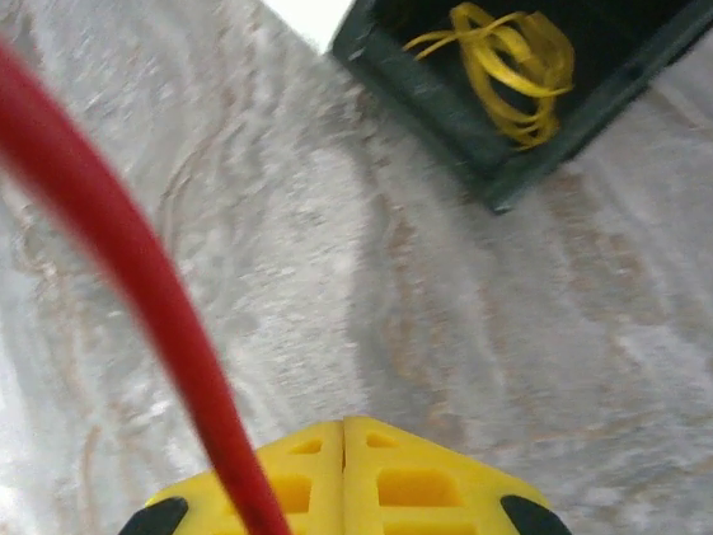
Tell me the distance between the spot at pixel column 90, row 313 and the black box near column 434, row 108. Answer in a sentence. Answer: The distance is about 0.186 m.
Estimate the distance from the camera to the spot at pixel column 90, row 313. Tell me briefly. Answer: 0.227 m, roughly.
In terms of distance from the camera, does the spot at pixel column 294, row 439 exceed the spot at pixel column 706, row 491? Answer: nope
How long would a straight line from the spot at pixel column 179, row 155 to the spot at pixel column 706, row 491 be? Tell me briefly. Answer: Just about 0.295 m.
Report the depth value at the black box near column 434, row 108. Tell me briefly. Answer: Approximately 0.231 m.
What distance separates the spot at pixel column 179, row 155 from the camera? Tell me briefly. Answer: Around 0.255 m.
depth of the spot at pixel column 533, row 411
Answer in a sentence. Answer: It's roughly 0.231 m from the lens.
